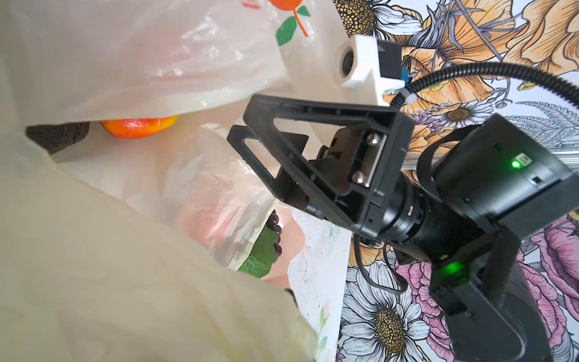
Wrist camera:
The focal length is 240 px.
How far is pixel (417, 328) from me, looking through this camera? Report lengths in cm.

~71.3cm

How far off is pixel (300, 160) from whoever took this picture? Report lengths in cm.

~12.5cm

What's the depth to pixel (478, 168)? Report lengths in cm.

~16.6cm

